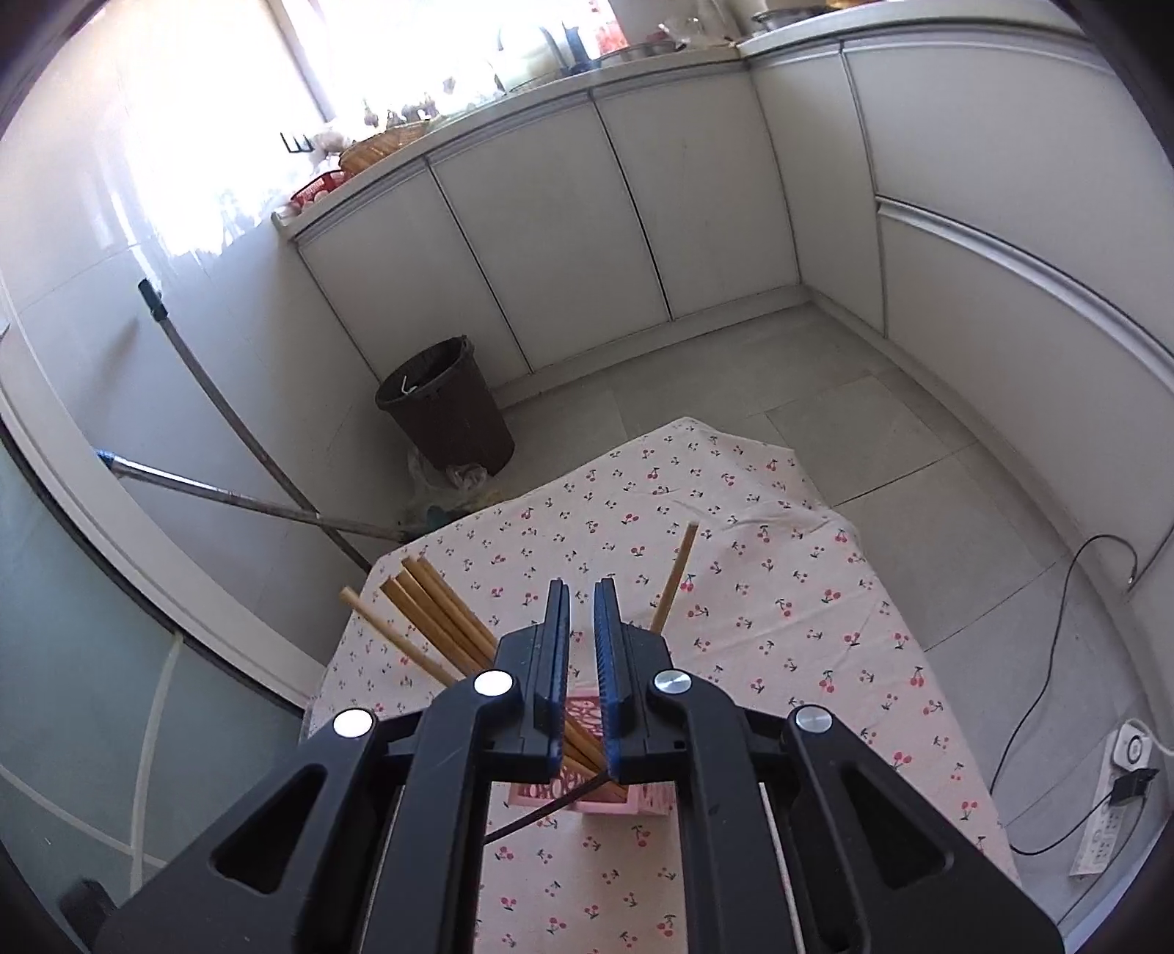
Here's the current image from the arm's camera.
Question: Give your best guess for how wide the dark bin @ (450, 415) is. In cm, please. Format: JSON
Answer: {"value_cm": 20.8}

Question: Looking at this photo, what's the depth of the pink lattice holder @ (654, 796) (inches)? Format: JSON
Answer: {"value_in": 9.0}

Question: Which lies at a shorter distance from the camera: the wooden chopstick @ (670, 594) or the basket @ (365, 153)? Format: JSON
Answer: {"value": "wooden chopstick"}

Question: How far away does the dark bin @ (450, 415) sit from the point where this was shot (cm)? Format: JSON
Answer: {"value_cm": 92.7}

